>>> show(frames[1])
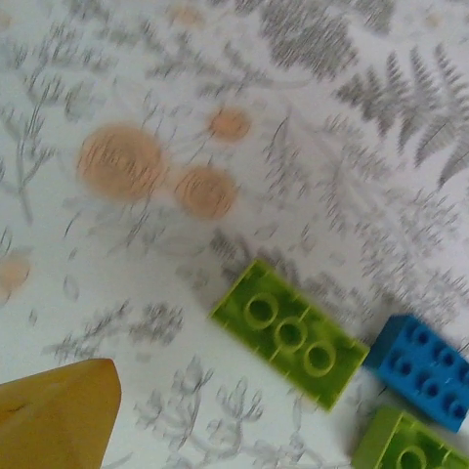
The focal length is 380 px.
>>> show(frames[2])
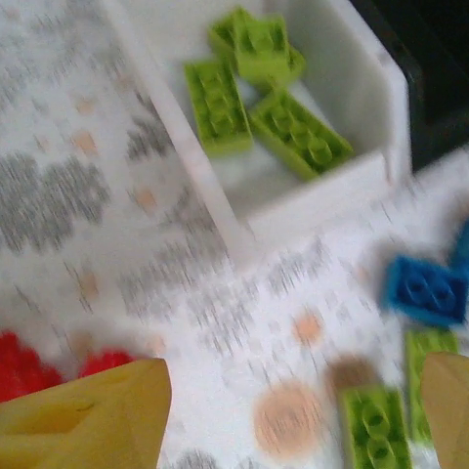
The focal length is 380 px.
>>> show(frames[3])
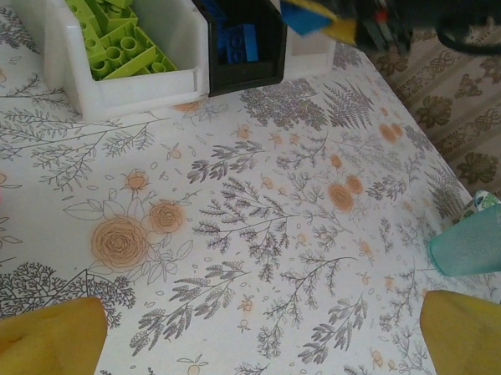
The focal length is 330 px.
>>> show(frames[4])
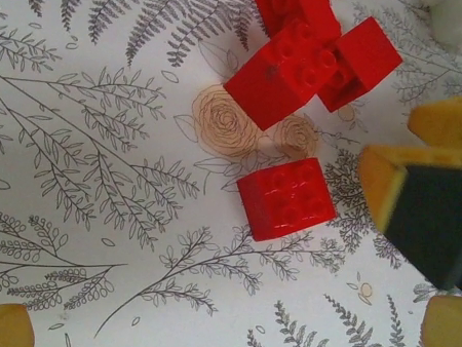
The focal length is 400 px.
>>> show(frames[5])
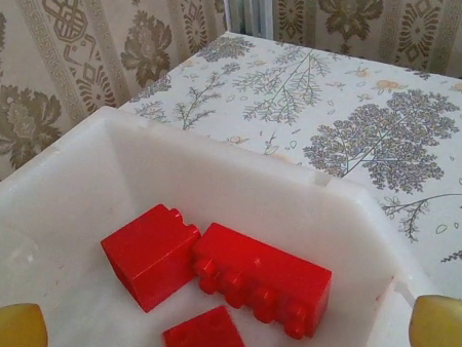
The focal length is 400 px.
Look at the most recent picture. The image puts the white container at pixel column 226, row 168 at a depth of 17.4 centimetres.
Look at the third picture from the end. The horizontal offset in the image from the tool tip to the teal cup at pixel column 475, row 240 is 25.9 centimetres right.
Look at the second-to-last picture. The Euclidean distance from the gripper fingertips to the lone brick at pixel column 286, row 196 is 9.6 centimetres.
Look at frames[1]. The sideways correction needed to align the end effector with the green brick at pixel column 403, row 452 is 4.7 centimetres right.
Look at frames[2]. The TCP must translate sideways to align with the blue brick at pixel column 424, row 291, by 7.9 centimetres right.
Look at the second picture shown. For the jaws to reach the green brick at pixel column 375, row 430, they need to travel 4.4 centimetres right, 11.0 centimetres down and 6.7 centimetres forward.
